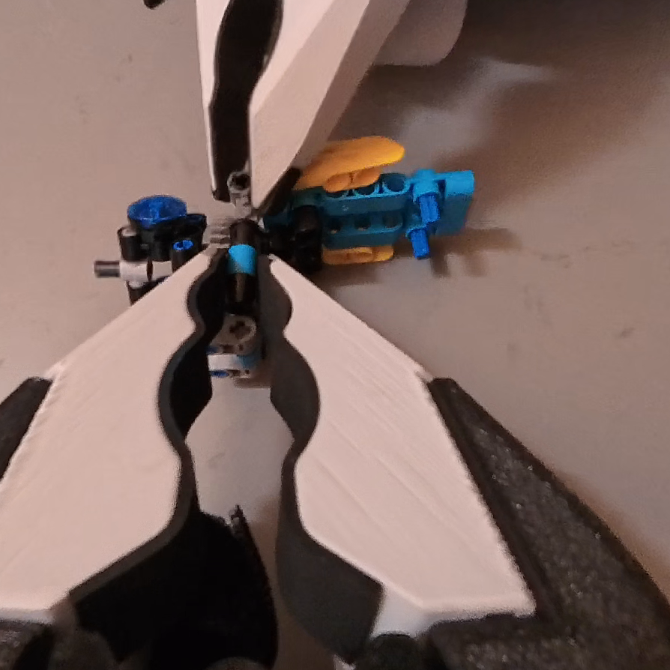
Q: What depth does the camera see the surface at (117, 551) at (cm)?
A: 6.6
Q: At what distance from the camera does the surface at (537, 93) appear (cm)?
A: 21.7
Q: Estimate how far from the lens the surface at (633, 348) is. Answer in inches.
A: 7.2
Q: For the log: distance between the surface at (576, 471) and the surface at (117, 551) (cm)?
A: 13.4
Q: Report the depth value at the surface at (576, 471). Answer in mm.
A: 169
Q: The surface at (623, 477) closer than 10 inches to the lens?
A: yes
